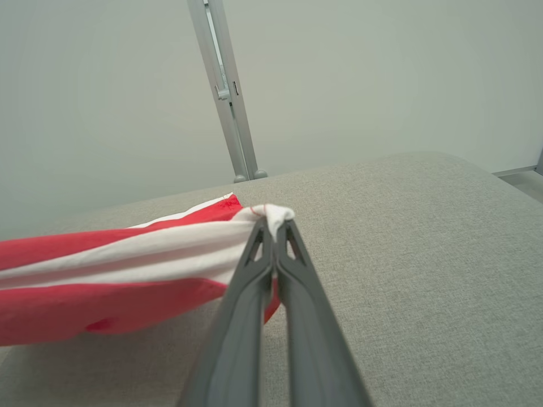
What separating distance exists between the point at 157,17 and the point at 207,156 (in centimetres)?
34.3

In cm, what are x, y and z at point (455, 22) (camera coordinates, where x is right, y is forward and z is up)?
(44.0, 65.5, 43.4)

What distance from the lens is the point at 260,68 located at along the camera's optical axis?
68.3cm

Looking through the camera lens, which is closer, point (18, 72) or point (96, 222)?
point (96, 222)

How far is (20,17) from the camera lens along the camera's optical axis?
1.870 ft

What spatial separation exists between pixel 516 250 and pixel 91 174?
3.013 ft

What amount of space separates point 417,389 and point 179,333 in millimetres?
198

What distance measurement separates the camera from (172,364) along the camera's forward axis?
0.235m

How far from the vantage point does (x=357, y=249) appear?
1.026 feet

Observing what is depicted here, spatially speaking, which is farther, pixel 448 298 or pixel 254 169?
pixel 254 169

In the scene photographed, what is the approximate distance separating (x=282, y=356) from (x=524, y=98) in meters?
0.967

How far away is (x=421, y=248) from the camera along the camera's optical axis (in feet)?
0.985

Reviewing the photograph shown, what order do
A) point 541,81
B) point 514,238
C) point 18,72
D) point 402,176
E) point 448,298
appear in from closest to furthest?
point 448,298 < point 514,238 < point 402,176 < point 18,72 < point 541,81

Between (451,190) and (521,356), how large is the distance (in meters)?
0.233

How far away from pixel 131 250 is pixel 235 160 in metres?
0.671

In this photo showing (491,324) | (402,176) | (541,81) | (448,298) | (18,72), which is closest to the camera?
(491,324)

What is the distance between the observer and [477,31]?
66.8cm

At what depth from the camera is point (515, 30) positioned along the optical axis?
2.193ft

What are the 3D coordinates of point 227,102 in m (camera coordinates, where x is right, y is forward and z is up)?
(-0.114, 0.716, 0.262)

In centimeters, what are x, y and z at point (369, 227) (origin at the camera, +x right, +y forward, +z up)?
(11.8, 34.0, -2.9)

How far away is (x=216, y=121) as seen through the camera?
733mm

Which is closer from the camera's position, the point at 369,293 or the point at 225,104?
the point at 369,293

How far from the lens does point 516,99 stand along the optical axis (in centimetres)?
75.9
